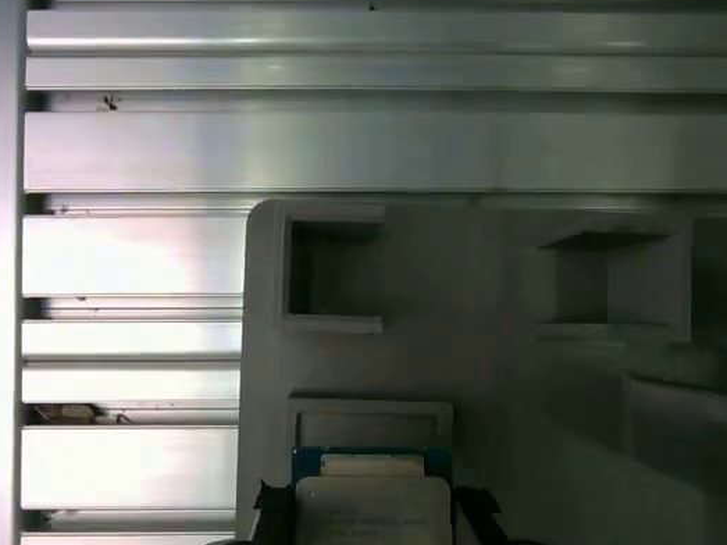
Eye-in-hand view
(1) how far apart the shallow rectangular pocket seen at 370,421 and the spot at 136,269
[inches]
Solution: The straight-line distance between the shallow rectangular pocket seen at 370,421 and the spot at 136,269 is 4.1 inches.
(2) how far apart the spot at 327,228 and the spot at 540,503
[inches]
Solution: The straight-line distance between the spot at 327,228 and the spot at 540,503 is 5.0 inches.
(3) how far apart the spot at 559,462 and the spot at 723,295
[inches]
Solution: The straight-line distance between the spot at 559,462 and the spot at 723,295 is 3.5 inches.
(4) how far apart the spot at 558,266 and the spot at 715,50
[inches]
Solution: The straight-line distance between the spot at 558,266 and the spot at 715,50 is 4.3 inches.
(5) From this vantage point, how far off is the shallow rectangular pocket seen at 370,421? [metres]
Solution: Looking through the camera, the shallow rectangular pocket seen at 370,421 is about 0.189 metres away.
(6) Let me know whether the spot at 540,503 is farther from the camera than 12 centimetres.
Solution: Yep.
